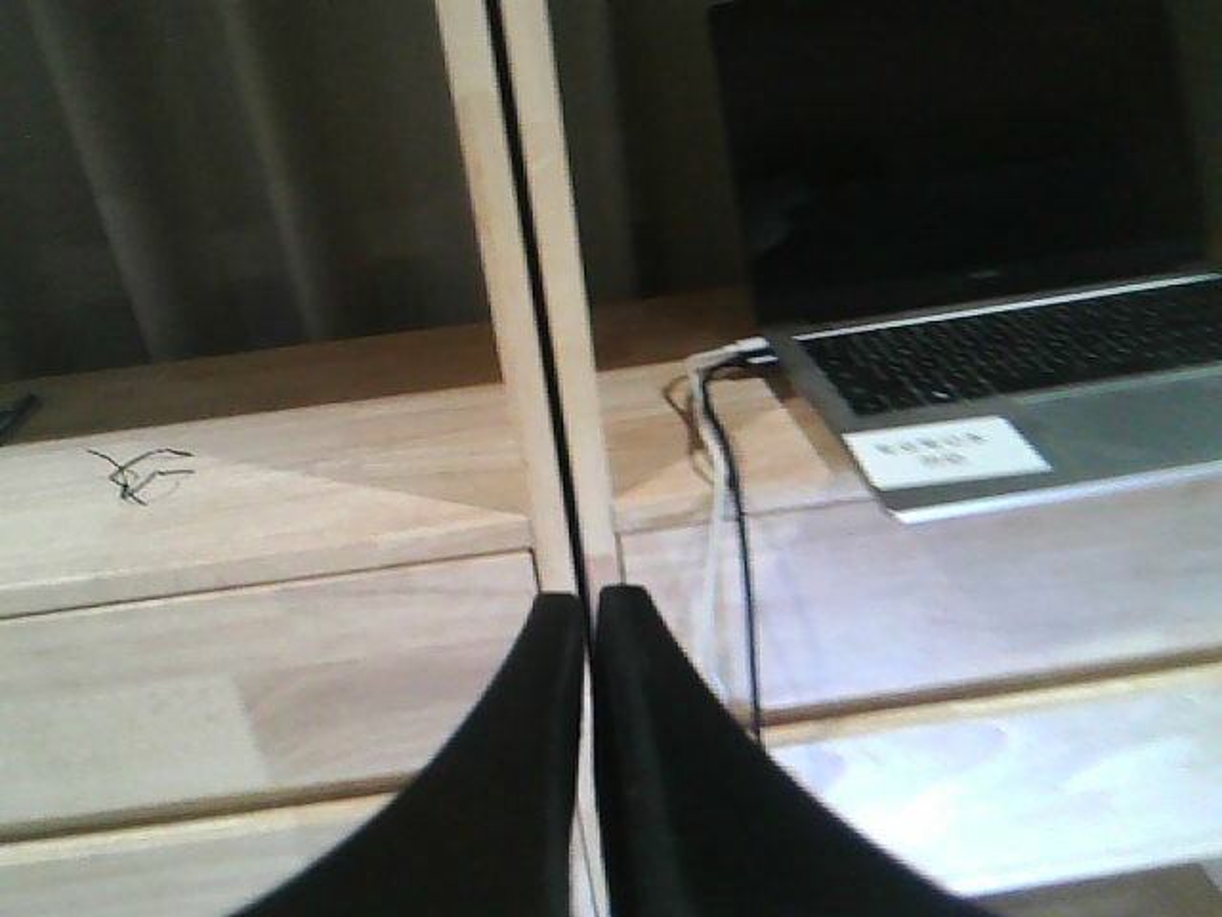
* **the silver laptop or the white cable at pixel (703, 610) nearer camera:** the white cable
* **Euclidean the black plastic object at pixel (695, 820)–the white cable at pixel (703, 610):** 451 mm
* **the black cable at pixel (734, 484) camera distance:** 474 mm
